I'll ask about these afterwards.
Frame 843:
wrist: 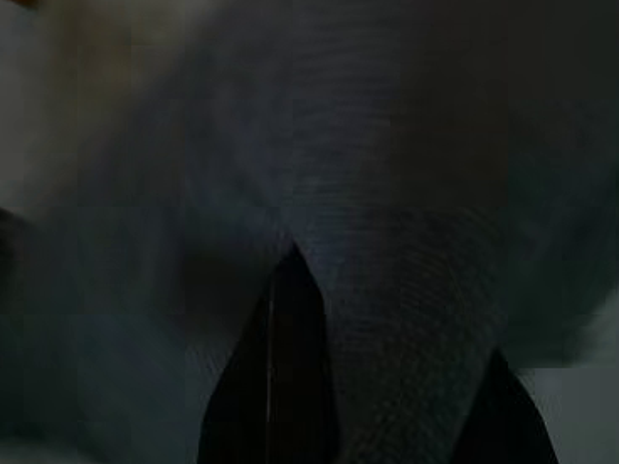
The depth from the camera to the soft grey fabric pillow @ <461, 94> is 3 in.
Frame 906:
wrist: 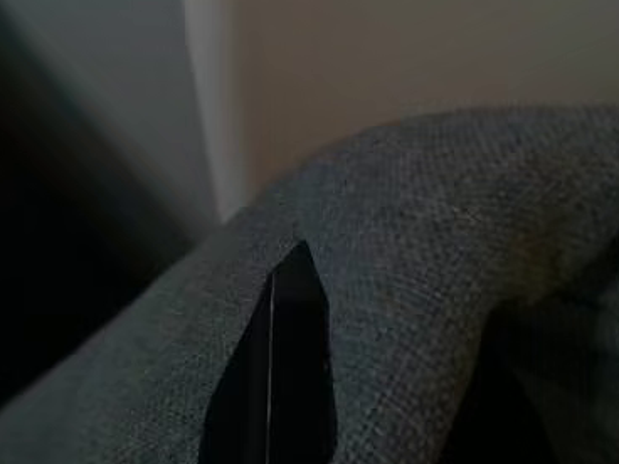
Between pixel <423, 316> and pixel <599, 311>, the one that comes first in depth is pixel <423, 316>.
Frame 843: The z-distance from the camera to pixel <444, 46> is 4 in.
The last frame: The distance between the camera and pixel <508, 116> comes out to 3 in.
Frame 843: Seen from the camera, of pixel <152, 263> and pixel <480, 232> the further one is pixel <152, 263>.
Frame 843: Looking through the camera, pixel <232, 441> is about 3 in away.
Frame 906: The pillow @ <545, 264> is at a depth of 3 in.
